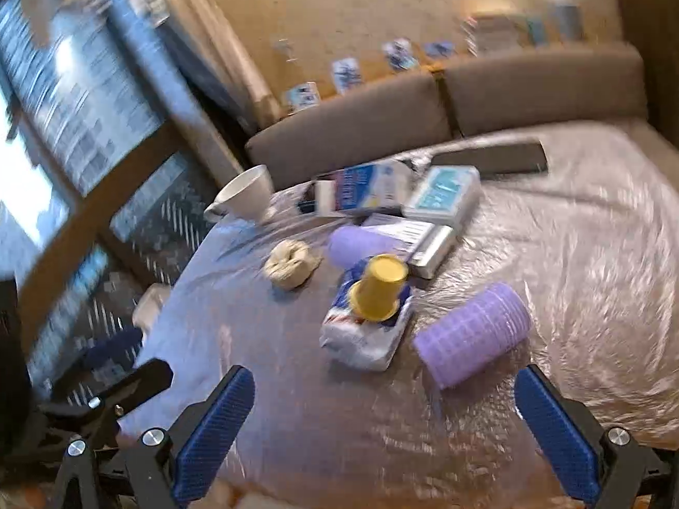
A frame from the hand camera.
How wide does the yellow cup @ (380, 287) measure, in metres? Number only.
0.030
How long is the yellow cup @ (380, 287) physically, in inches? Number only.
2.0
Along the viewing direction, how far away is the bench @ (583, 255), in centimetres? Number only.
22.0
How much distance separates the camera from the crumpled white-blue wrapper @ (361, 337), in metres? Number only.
0.223
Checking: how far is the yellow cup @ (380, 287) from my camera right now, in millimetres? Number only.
212
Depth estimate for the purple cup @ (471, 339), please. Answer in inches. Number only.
7.3
